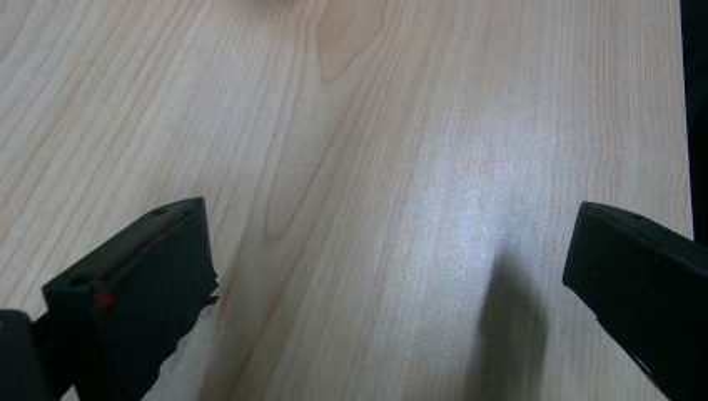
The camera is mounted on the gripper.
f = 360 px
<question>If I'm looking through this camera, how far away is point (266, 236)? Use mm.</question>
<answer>107 mm</answer>
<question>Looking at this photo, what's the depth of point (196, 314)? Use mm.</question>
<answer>79 mm</answer>
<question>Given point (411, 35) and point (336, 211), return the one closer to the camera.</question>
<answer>Point (336, 211)</answer>
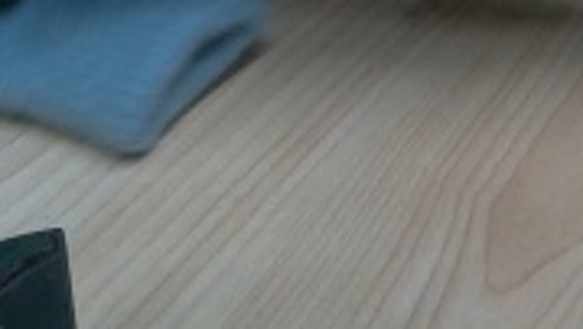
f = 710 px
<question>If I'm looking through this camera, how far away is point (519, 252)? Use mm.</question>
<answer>150 mm</answer>
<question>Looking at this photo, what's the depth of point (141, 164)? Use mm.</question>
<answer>173 mm</answer>
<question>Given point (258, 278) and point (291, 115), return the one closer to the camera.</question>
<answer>Point (258, 278)</answer>
